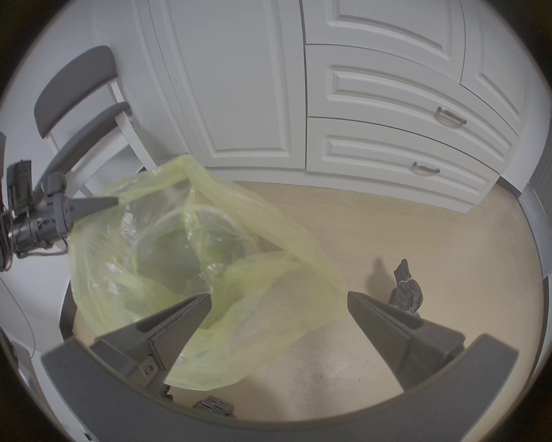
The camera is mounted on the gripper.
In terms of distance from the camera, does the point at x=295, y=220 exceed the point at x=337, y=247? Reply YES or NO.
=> YES
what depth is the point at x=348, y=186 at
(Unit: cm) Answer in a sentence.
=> The point at x=348, y=186 sits about 50.9 cm away.
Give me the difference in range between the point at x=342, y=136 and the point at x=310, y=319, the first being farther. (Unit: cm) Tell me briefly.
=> 5.6 cm more distance.
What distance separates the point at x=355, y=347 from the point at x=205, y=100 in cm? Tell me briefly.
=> approx 76.6 cm
